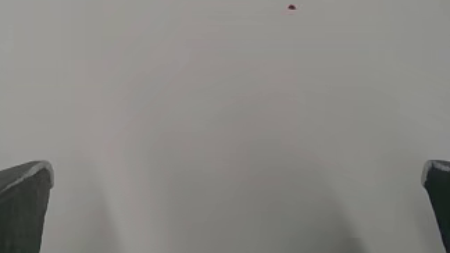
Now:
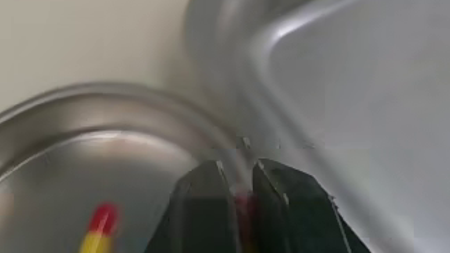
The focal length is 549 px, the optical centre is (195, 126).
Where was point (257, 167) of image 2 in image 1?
on the gripper
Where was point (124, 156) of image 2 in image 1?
out of view
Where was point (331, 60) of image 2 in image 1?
out of view
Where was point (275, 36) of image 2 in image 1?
out of view
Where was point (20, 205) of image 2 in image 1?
out of view
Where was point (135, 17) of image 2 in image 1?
out of view
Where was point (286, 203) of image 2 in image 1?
on the gripper
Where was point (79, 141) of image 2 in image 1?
out of view
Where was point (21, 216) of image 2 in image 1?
out of view
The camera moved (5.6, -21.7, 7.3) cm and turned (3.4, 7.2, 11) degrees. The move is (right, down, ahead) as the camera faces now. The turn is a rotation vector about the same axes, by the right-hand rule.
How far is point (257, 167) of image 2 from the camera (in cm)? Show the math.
Same point in image 1: it moves with the camera, so can't triangulate
Depth ≈ 9.7 cm
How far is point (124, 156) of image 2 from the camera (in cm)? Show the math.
Same point in image 1: out of view, so can't triangulate
Depth ≈ 17.1 cm
